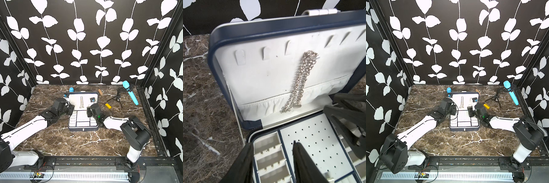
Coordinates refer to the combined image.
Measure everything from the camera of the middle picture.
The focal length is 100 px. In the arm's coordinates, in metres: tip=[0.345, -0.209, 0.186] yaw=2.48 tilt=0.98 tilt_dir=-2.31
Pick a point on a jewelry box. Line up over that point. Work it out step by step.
Jewelry box: at (303, 25)
Spot straight below the gripper: (266, 148)
Error right in the image ~ 0.024 m
Error up in the image ~ 0.093 m
Image right, in the arm's axes = (cos(yaw), sin(yaw)) = (cos(2.48), sin(2.48)) = (-0.789, 0.614)
Image up, in the arm's axes = (-sin(yaw), cos(yaw)) = (-0.614, -0.789)
Move = error right * image right + error up * image up = 0.024 * (-0.789, 0.614) + 0.093 * (-0.614, -0.789) = (-0.076, -0.059) m
Target = tip + move = (0.345, -0.209) + (-0.076, -0.059) = (0.269, -0.268) m
Distance to move = sqrt((-0.076)**2 + (-0.059)**2) = 0.096 m
Lined up to begin with (within 0.02 m)? 0.096 >= 0.02, so no
